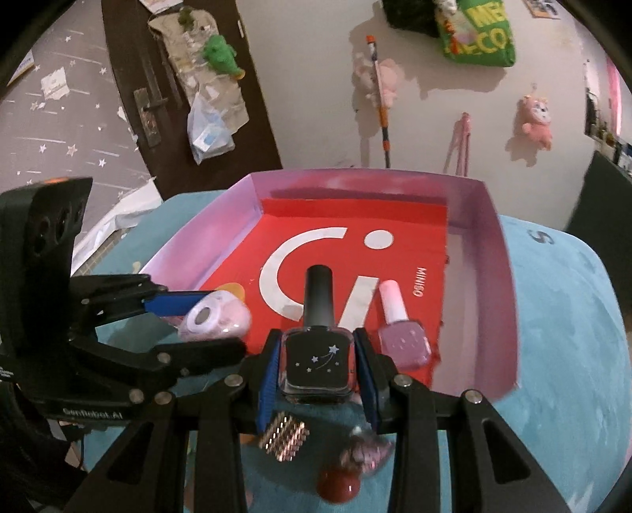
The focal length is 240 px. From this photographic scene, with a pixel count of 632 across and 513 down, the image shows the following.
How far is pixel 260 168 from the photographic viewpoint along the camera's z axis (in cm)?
125.6

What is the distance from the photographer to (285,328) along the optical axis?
0.207m

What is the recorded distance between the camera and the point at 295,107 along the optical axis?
1092 mm

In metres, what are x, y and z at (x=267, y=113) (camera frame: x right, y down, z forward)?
(-0.285, -0.935, 1.169)

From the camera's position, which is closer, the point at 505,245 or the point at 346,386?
the point at 346,386

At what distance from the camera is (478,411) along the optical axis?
0.056 m

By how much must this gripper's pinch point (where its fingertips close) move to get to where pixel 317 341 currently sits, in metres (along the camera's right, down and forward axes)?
(-0.001, -0.005, -0.021)

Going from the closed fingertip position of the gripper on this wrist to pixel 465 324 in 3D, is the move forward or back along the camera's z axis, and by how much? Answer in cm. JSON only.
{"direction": "forward", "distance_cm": 4.3}

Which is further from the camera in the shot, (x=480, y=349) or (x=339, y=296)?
(x=339, y=296)

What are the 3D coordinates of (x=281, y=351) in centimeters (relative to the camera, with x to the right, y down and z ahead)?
(-1.6, 3.6, 10.8)

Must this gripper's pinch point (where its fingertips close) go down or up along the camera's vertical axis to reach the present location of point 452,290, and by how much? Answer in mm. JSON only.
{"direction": "up", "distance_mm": 21}

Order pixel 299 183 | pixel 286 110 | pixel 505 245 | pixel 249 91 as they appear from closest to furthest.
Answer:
pixel 505 245 → pixel 299 183 → pixel 249 91 → pixel 286 110

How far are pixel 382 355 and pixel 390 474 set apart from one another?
9.7cm

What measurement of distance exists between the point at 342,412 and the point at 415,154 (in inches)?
47.89

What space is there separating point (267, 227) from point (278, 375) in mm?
258

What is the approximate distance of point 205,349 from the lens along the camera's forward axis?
4.43 inches

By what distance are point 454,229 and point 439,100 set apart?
970 mm

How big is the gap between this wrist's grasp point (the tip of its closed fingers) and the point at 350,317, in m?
0.080

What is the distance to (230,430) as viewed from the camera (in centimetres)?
5.5

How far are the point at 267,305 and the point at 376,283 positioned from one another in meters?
0.106

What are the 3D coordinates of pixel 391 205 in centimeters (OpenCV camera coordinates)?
(8.7, -8.0, 26.5)

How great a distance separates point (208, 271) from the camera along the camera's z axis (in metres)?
0.283

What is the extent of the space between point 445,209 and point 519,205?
3.857 feet

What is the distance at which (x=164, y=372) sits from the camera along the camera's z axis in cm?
9.0

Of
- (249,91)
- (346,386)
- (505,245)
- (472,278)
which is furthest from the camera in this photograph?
(249,91)

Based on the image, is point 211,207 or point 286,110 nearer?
point 211,207

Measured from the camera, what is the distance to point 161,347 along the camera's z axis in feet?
0.330
